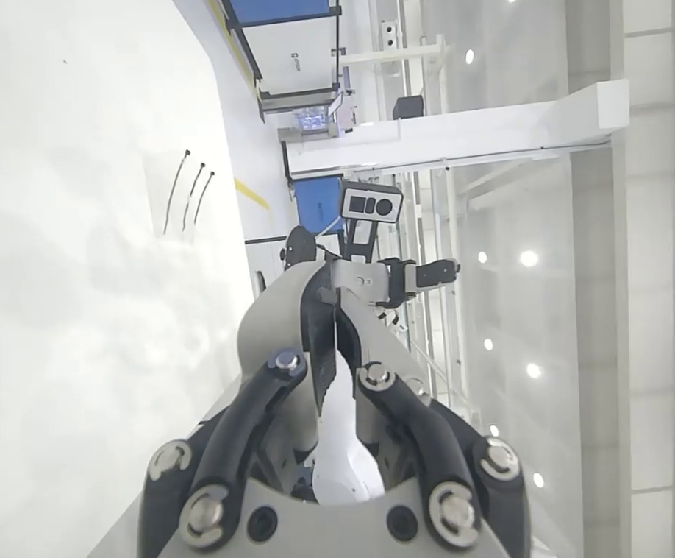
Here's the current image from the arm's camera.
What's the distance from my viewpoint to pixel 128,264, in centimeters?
33.3 centimeters.
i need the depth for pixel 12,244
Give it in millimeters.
203 millimeters.
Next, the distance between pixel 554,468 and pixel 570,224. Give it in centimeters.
243.0 centimeters.
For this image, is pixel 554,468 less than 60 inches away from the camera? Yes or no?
No.
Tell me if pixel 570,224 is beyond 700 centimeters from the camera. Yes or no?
No.
